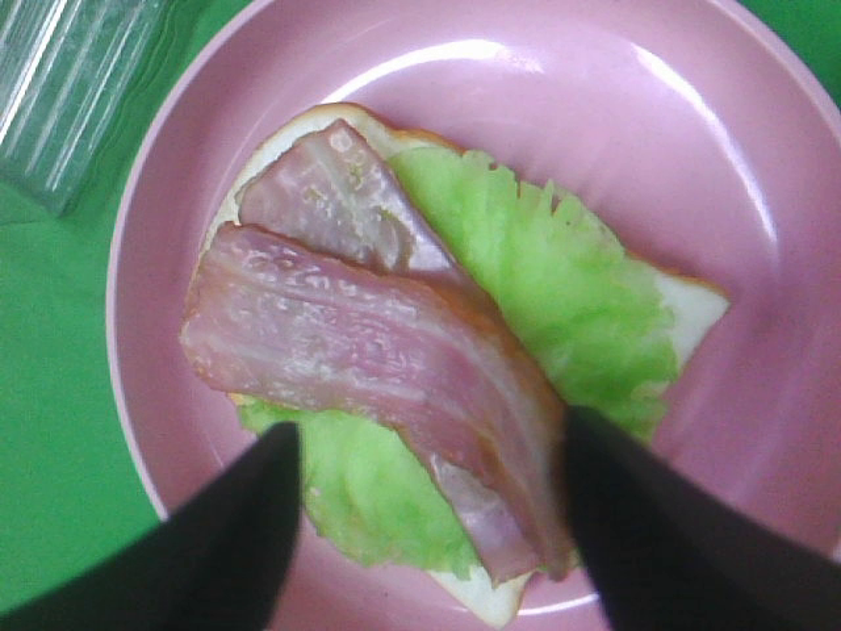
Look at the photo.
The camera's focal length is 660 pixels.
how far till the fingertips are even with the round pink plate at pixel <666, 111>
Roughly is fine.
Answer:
~8 cm
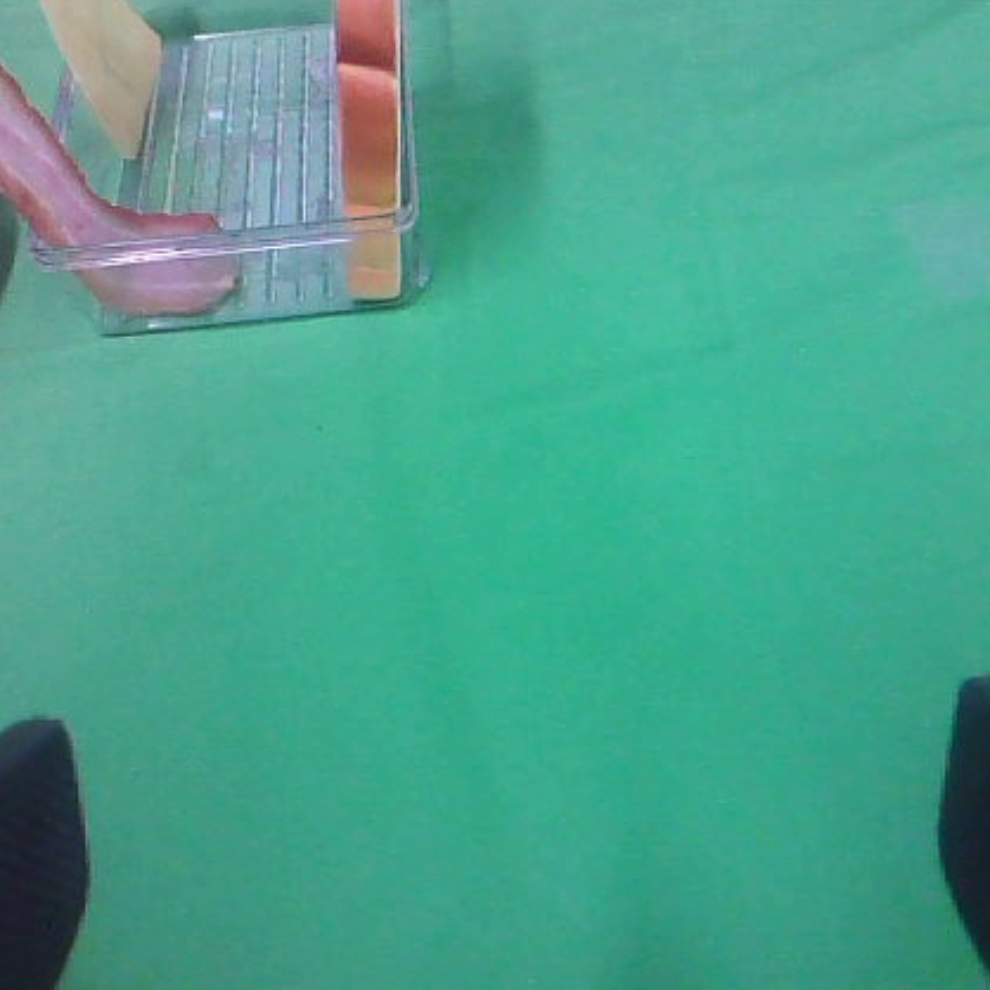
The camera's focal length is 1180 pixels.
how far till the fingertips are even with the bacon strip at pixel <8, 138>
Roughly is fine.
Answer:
~30 cm
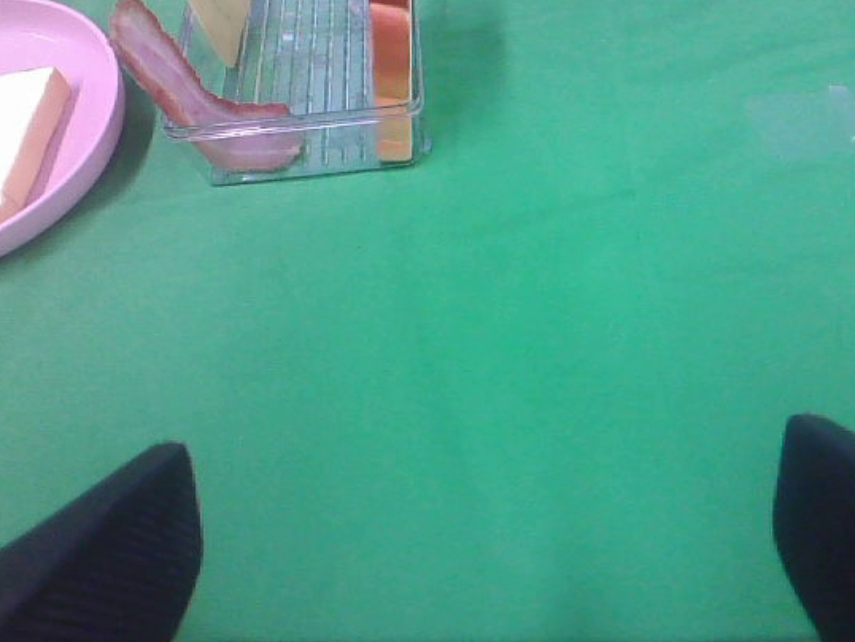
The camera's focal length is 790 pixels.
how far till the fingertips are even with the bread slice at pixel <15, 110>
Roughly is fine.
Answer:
~35 cm
